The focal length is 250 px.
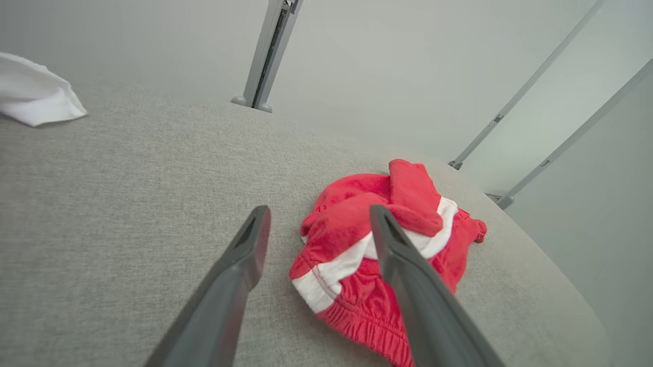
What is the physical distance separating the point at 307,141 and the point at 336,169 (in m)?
0.07

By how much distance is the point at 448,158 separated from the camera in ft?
4.03

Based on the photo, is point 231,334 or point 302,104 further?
point 302,104

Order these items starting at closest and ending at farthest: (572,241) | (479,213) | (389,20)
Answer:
(479,213) → (389,20) → (572,241)

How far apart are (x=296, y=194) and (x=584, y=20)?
1.37m

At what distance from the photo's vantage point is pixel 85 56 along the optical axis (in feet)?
1.63

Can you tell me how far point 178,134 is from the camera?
24.0 cm

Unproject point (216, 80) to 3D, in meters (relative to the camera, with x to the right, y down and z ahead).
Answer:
(-0.286, -0.289, 0.631)

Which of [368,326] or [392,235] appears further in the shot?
[368,326]

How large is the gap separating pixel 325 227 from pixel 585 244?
3.941ft

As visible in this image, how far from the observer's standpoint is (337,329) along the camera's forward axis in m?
0.14

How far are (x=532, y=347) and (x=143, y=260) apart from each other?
0.36 metres

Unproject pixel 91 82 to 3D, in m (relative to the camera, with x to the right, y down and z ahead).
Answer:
(-0.243, -0.114, 0.244)

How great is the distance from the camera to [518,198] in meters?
1.16

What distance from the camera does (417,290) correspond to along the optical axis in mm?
67

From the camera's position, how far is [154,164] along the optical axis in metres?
0.20

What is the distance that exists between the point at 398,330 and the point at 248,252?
0.12m

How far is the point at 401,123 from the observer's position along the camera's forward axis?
95.4 centimetres

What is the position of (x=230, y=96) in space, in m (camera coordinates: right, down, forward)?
(-0.263, -0.262, 0.668)

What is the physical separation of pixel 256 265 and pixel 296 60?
698mm

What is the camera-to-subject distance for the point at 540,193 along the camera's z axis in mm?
1078

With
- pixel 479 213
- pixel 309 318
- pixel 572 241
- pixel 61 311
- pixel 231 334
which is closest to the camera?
pixel 231 334

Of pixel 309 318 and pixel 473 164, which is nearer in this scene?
pixel 309 318
